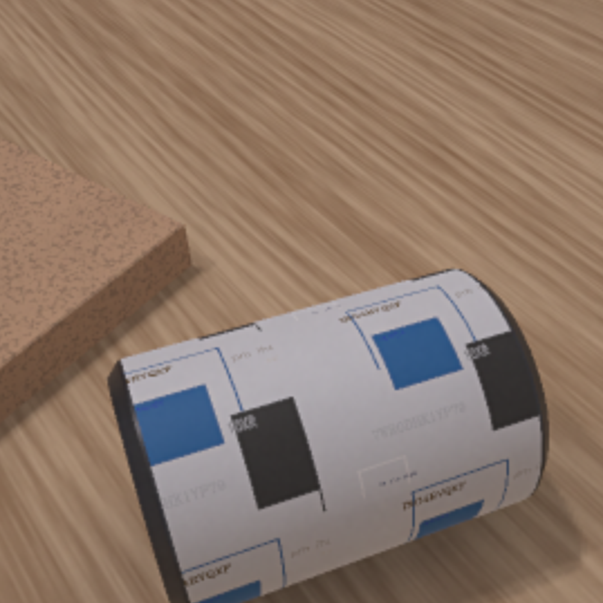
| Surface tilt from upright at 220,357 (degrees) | 77 degrees |
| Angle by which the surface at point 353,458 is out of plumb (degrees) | 42 degrees |
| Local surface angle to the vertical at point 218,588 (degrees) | 2 degrees |
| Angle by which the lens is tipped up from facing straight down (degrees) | 46 degrees |
